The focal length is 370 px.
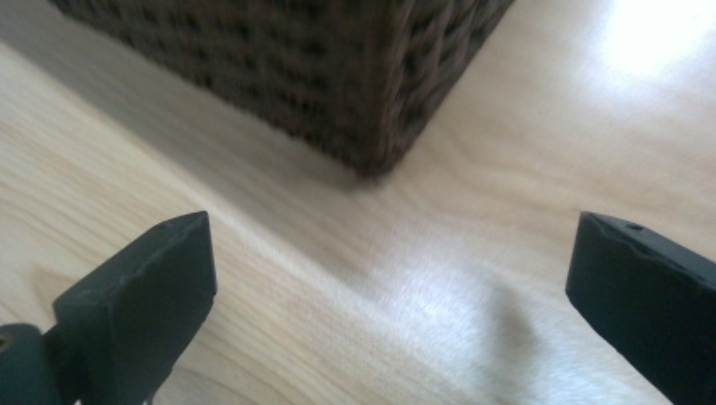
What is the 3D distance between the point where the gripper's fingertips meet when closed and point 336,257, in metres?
0.024

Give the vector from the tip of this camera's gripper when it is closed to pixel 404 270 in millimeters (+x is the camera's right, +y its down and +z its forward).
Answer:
(7, 17, 11)

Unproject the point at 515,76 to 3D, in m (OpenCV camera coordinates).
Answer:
(0.070, -0.056, 0.162)

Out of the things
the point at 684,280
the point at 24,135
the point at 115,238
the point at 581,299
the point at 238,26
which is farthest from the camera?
the point at 24,135

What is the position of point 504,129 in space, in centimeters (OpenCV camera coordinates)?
(6.0, -3.0, 14.9)

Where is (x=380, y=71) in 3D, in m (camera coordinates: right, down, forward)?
(0.006, -0.033, 0.093)

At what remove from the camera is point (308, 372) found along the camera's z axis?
110 mm

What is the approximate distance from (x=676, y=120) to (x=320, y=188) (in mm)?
147

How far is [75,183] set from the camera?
0.142m

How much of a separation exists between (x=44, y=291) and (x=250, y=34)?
0.109m

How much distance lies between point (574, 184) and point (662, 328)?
0.266 feet

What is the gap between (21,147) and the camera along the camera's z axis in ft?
0.493

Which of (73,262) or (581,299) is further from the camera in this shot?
(73,262)

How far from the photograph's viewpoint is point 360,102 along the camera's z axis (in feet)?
0.342

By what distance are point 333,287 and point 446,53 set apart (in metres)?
0.088

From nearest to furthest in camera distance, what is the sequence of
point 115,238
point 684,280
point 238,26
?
point 684,280 → point 238,26 → point 115,238

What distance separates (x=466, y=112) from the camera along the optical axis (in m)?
0.154

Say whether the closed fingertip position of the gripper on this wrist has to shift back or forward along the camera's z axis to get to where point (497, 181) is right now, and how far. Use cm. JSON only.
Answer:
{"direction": "forward", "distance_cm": 2.6}

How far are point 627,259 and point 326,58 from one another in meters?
0.083

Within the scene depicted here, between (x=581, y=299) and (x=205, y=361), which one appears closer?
(x=581, y=299)

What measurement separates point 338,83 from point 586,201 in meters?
0.100

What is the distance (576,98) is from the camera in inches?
6.12

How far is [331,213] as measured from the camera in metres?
0.134

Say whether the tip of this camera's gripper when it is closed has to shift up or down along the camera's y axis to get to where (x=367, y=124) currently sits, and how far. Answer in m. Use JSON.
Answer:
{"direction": "up", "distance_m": 0.030}

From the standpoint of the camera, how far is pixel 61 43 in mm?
179

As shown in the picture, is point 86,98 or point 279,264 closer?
point 279,264

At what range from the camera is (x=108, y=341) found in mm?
55
